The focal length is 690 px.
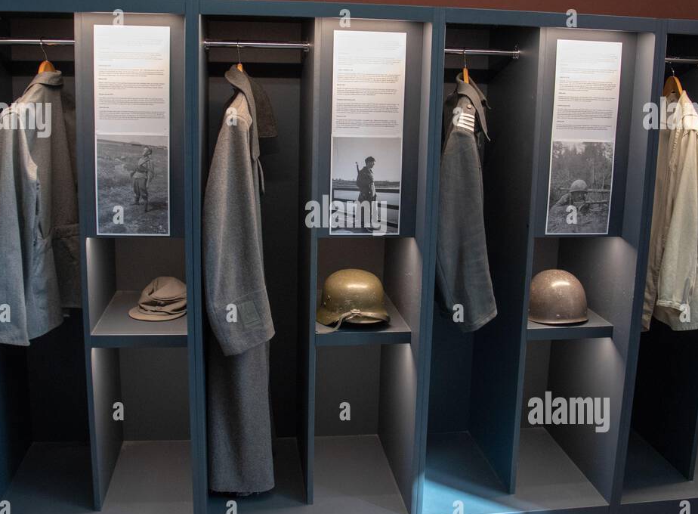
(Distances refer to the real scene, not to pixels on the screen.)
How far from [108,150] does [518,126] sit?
178cm

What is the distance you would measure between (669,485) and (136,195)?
9.38 ft

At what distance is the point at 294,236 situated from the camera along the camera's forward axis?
358 centimetres

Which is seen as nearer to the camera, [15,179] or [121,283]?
[15,179]

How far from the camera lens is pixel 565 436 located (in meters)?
3.68

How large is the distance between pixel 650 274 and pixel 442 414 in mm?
1366

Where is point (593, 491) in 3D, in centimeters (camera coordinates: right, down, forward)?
(118, 113, 333)

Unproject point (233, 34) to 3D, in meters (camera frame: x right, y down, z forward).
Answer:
(-0.56, -1.09, 3.35)

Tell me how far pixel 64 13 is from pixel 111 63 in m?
0.39

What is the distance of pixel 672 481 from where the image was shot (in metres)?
3.42

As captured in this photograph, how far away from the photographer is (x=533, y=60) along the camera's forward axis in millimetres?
2963

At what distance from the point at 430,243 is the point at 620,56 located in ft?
3.85

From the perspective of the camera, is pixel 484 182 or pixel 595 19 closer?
pixel 595 19

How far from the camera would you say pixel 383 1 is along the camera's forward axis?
3.56 metres

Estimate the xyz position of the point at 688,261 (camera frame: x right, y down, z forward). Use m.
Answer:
(1.53, 0.02, 3.11)

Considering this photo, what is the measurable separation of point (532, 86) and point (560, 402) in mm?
1762

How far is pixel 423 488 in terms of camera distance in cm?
309

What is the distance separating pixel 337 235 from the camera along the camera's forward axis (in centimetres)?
293

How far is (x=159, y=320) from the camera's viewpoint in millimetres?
3077

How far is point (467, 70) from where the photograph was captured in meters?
3.16
